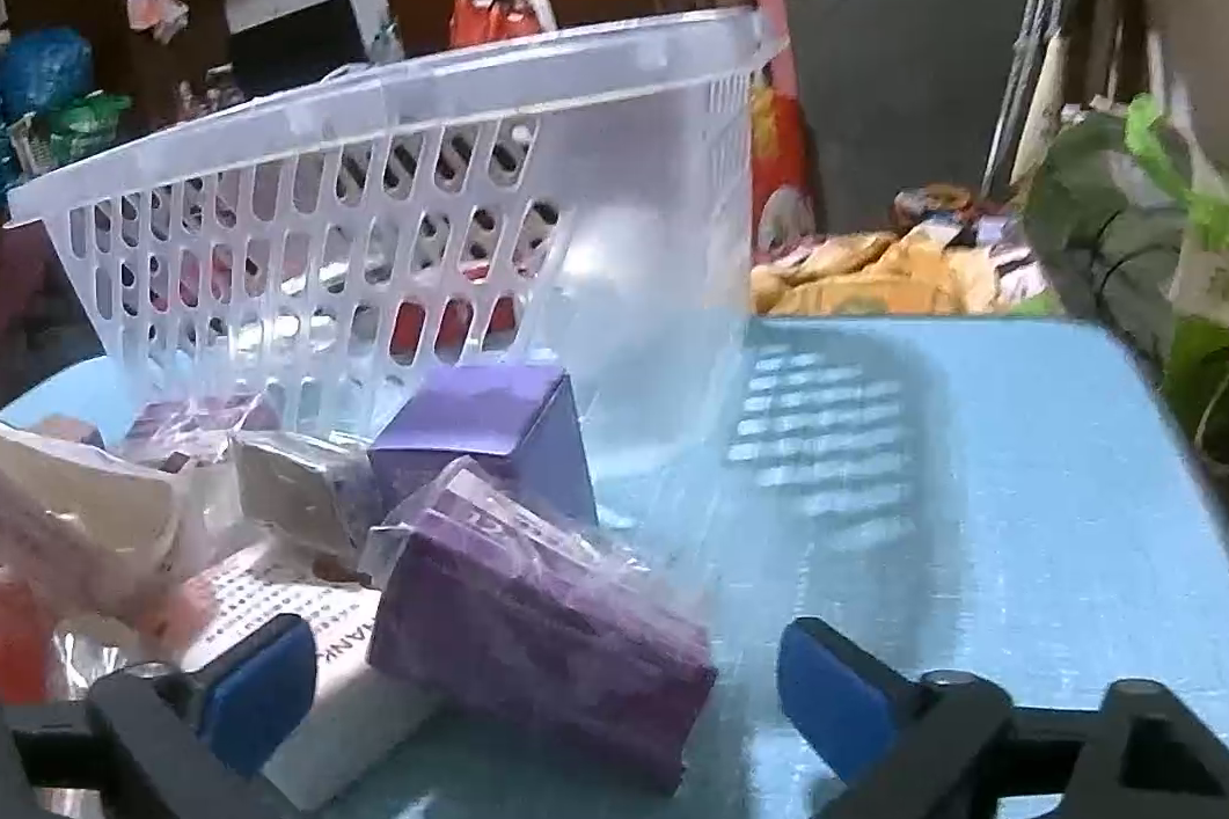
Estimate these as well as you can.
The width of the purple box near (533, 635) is 4.1 cm.
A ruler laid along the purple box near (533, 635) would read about 6.1 cm.
